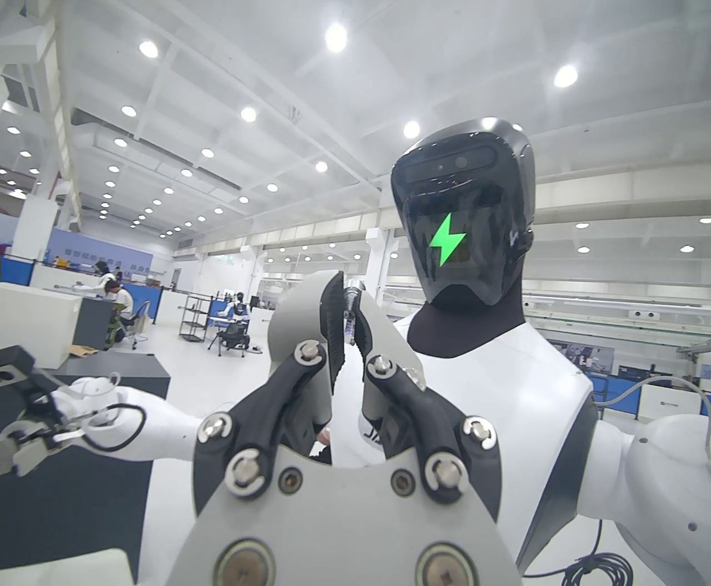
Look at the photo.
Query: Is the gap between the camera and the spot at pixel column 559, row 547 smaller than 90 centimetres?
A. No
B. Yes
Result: A
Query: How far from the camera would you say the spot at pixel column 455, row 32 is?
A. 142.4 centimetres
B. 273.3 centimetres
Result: B
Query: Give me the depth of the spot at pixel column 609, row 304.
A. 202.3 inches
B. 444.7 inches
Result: A
